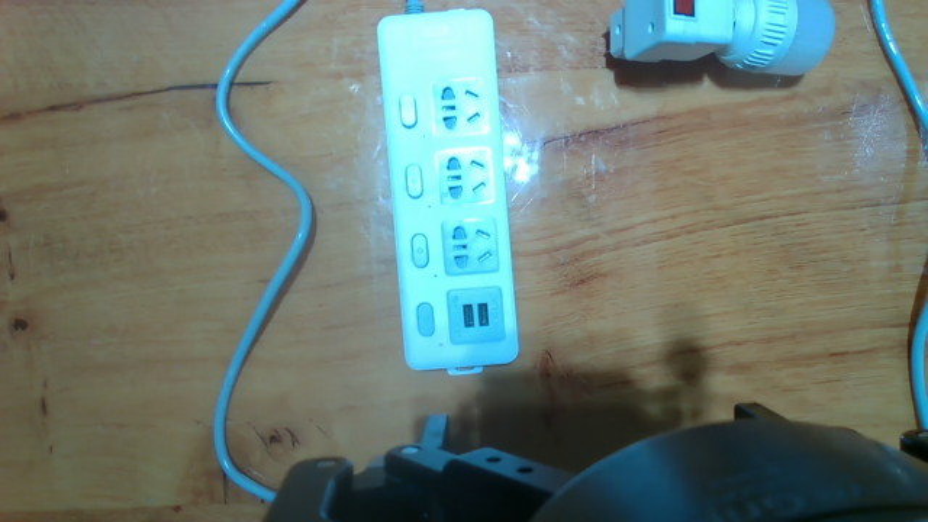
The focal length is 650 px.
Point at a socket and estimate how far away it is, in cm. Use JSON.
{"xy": [469, 237], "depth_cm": 39.4}
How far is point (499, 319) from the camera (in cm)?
39.7
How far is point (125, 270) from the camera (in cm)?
42.7
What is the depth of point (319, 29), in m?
0.424
